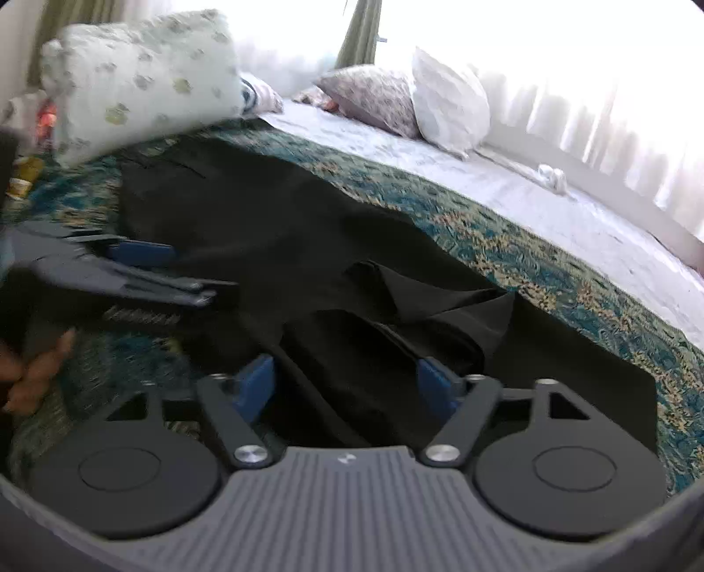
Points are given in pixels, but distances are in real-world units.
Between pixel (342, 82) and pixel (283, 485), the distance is 122.3 cm.
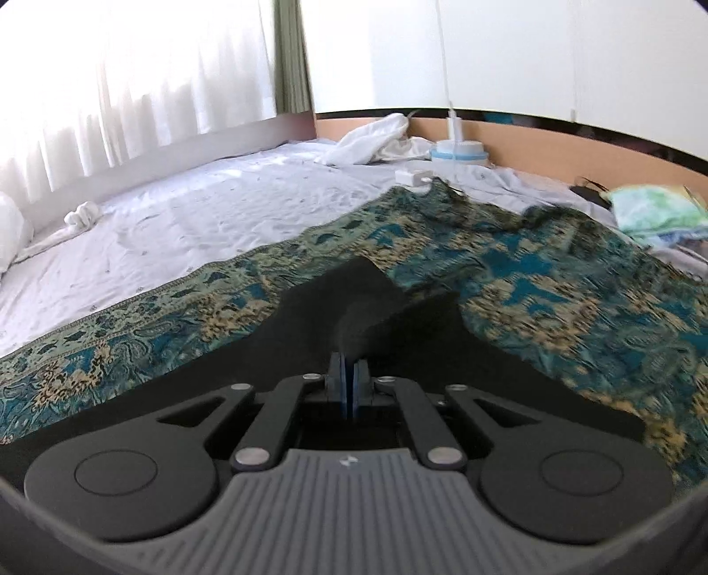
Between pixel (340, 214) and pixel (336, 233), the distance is 7.5 cm.
